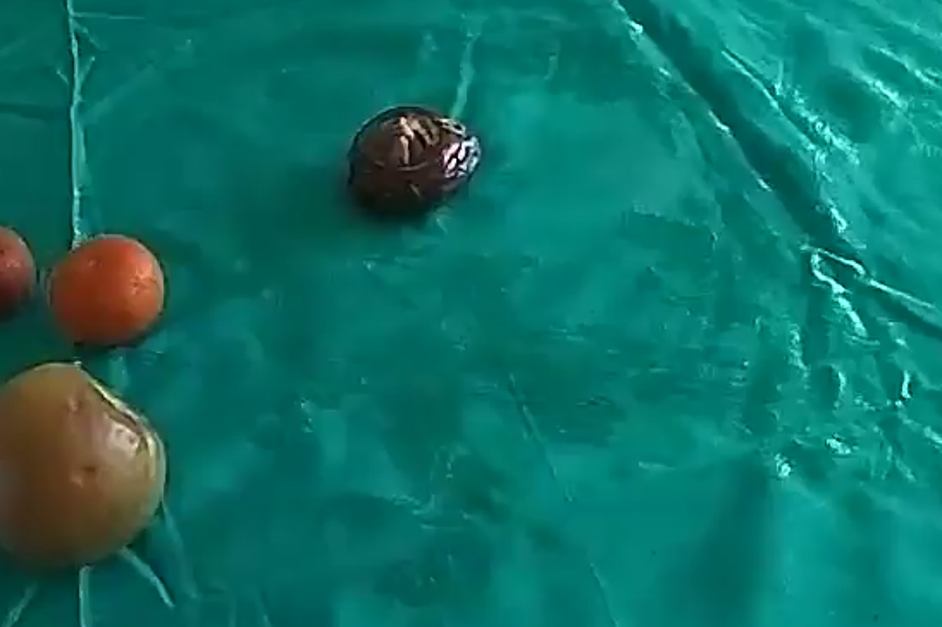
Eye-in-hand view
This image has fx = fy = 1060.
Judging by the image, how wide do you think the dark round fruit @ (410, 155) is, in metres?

about 0.042 metres

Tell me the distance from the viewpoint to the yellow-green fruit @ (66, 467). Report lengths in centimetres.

about 23.7 centimetres

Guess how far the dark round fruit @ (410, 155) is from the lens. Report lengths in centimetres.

about 33.8 centimetres

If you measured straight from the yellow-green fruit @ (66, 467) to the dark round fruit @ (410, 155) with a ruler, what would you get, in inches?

about 6.3 inches

